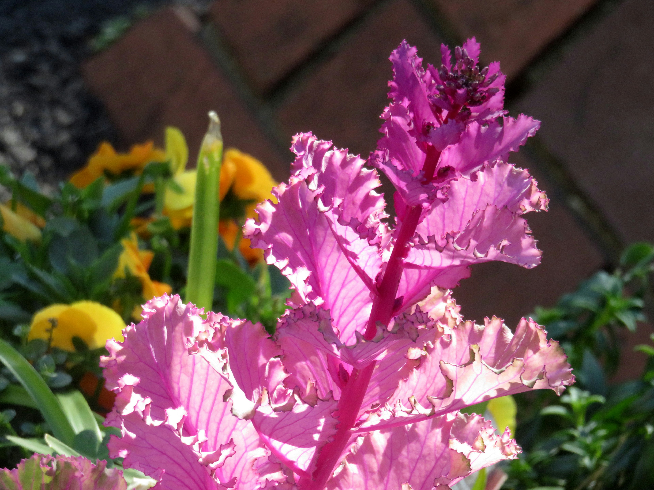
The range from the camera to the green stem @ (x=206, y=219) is 46.7 centimetres.
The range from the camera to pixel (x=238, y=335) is 35.7 centimetres.
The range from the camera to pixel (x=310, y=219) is 35.4 centimetres.
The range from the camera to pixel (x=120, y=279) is 52.6 centimetres.
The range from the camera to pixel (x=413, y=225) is 34.3 centimetres.
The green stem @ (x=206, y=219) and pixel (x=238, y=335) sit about 12.2 centimetres from each other.
